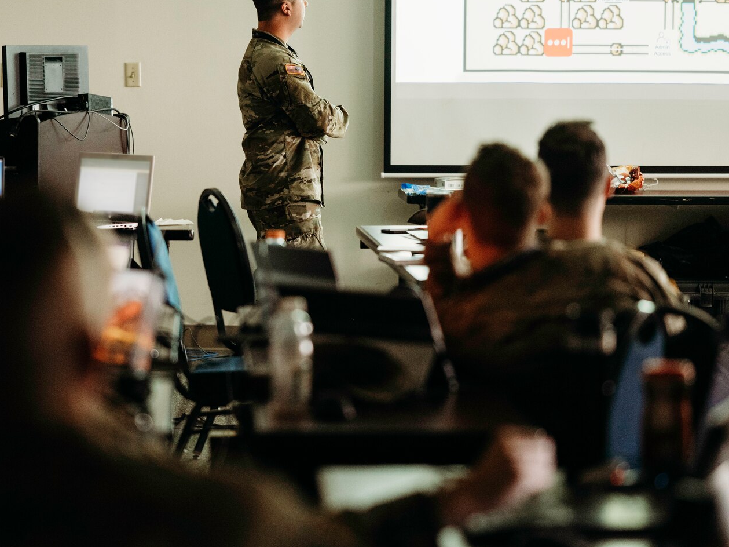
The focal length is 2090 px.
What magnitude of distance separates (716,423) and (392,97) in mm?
8574

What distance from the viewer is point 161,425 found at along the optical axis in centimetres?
319

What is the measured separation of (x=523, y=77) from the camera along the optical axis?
423 inches

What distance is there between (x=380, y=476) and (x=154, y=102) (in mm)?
8164

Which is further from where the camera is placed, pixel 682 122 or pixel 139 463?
pixel 682 122

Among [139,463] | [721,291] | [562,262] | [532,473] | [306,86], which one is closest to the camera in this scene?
[139,463]

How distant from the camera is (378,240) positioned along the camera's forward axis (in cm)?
744

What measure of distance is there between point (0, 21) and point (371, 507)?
8.65 m

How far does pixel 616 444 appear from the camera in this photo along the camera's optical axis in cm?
316

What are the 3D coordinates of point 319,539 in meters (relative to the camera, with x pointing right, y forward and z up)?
(-0.03, 1.36, -0.17)

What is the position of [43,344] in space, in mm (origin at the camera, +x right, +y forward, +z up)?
(-220, 1433, -49)

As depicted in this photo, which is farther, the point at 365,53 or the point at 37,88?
the point at 365,53

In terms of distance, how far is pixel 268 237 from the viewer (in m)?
5.74

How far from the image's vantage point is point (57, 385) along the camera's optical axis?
144 centimetres

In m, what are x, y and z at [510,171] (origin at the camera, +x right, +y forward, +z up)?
(0.26, 3.79, 0.18)

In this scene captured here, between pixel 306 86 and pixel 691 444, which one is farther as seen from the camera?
pixel 306 86

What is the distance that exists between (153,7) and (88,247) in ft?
30.6

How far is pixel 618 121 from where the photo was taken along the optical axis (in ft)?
35.7

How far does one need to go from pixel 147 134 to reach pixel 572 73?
7.29ft

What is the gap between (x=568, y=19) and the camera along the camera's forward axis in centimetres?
1064

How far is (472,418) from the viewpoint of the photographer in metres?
2.98

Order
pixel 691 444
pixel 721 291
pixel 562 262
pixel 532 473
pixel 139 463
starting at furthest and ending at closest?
pixel 721 291
pixel 562 262
pixel 691 444
pixel 532 473
pixel 139 463

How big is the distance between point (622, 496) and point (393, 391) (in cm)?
80
